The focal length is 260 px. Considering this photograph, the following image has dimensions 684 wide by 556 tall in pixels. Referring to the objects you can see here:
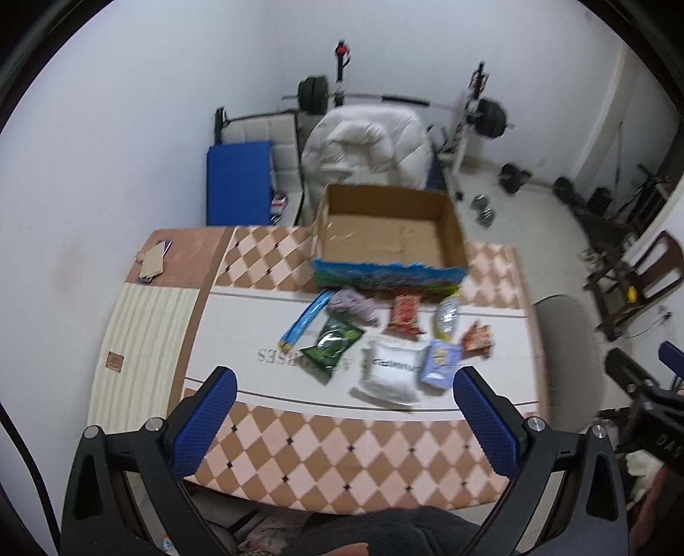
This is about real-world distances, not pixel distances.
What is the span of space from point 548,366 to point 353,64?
6.817 feet

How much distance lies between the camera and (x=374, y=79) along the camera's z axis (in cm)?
148.9

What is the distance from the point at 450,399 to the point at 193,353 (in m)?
0.58

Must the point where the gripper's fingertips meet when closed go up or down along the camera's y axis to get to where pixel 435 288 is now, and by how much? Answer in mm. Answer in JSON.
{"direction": "up", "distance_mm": 36}

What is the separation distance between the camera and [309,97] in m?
1.35

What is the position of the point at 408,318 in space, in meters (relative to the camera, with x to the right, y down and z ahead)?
(0.137, 0.062, 0.544)

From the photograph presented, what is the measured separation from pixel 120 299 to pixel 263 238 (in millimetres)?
496

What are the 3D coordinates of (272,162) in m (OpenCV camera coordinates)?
(-0.332, -0.589, 1.090)

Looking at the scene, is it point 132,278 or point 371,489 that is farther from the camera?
point 132,278

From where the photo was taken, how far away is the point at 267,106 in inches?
54.83

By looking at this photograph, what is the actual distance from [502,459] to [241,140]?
4.261 feet

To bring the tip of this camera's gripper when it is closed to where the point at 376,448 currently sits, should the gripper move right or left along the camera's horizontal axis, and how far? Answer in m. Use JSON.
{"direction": "right", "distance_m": 0.062}

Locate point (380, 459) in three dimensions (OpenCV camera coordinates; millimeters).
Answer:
(70, 326, 424)

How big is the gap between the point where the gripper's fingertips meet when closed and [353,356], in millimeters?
411

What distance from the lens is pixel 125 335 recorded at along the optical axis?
531 mm

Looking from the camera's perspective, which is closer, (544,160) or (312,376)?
(312,376)

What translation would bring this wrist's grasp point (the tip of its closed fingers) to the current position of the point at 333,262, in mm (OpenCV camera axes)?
(-20, -87, 392)

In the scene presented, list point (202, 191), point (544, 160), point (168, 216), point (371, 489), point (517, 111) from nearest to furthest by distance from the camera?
point (371, 489)
point (168, 216)
point (202, 191)
point (517, 111)
point (544, 160)

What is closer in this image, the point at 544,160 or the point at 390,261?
the point at 390,261

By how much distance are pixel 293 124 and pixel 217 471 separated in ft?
3.99

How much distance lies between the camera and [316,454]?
1.407ft

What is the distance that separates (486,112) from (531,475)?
1990 millimetres

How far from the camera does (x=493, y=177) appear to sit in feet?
6.57

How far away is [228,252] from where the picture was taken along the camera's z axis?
0.66 meters

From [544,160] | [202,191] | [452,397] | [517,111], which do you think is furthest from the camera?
[544,160]

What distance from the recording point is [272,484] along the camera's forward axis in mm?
392

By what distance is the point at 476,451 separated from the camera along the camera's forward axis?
420 millimetres
